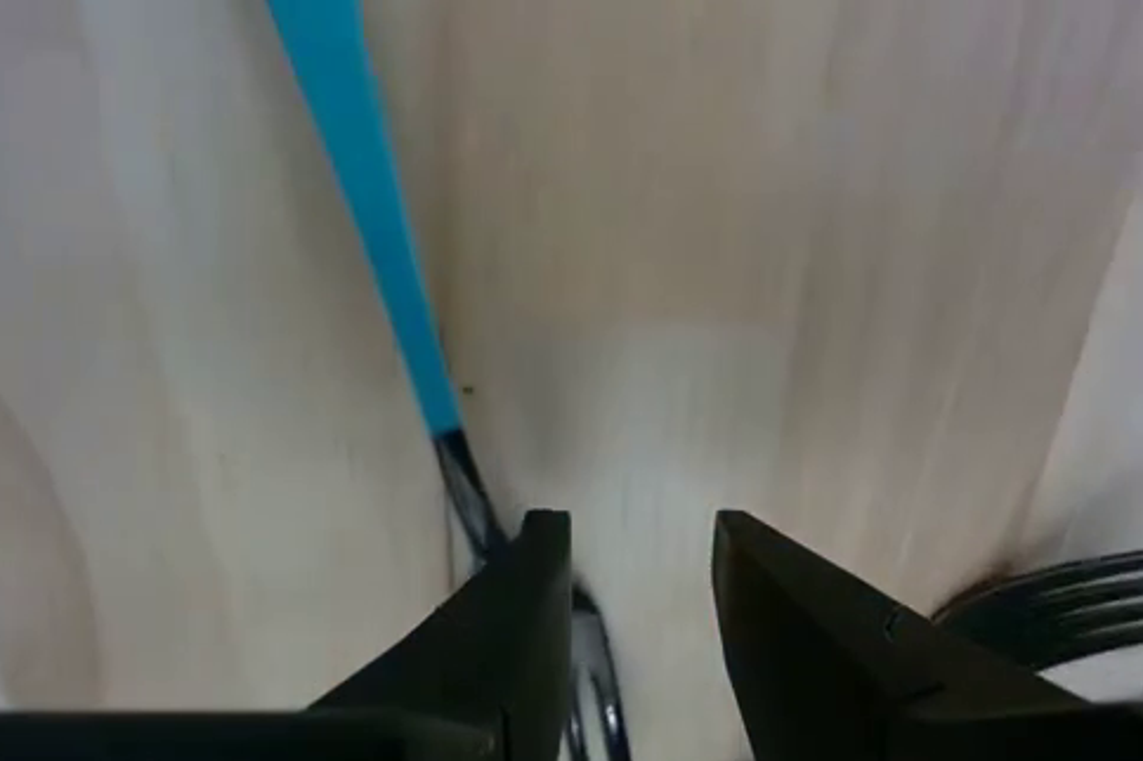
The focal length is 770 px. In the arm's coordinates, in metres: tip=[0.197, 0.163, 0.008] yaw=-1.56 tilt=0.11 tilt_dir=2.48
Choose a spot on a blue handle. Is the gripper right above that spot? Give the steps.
Blue handle: pixel (324, 79)
Spot straight below the gripper: (658, 497)
Gap right in the picture ≈ -0.044 m
Gap up in the picture ≈ 0.061 m
Picture right, in the arm's axes = (cos(yaw), sin(yaw)) = (cos(-1.56), sin(-1.56)) = (0.011, -1.000)
Picture up, in the arm's axes = (-sin(yaw), cos(yaw)) = (1.000, 0.011)
Move = gap right · picture right + gap up · picture up = -0.044 · (0.011, -1.000) + 0.061 · (1.000, 0.011) = (0.061, 0.045) m
Goal = tip + move = (0.197, 0.163) + (0.061, 0.045) = (0.258, 0.208) m
Distance to move = √(0.061² + 0.045²) = 0.076 m
Lined up (within 0.02 m)? 0.076 ≥ 0.02, so no
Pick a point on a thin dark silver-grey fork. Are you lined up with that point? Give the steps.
Thin dark silver-grey fork: pixel (1066, 613)
Spot straight below the gripper: (658, 497)
Gap right in the picture ≈ 0.070 m
Gap up in the picture ≈ -0.021 m
Picture right, in the arm's axes = (cos(yaw), sin(yaw)) = (cos(-1.56), sin(-1.56)) = (0.011, -1.000)
Picture up, in the arm's axes = (-sin(yaw), cos(yaw)) = (1.000, 0.011)
Move = gap right · picture right + gap up · picture up = 0.070 · (0.011, -1.000) + (-0.021) · (1.000, 0.011) = (-0.020, -0.070) m
Goal = tip + move = (0.197, 0.163) + (-0.020, -0.070) = (0.177, 0.093) m
Distance to move = √((-0.020)² + (-0.070)²) = 0.073 m
Lined up (within 0.02 m)? 0.073 ≥ 0.02, so no
